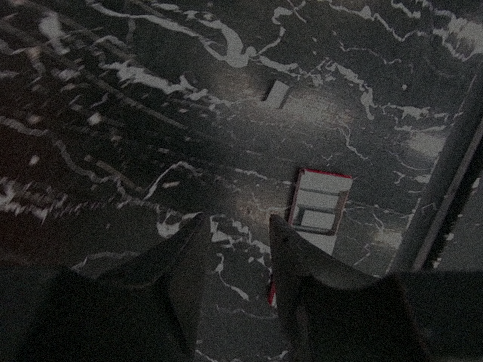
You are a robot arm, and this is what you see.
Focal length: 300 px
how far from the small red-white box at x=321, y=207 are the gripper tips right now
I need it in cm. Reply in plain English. The small red-white box at x=321, y=207 is located 9.7 centimeters from the end effector's fingertips.
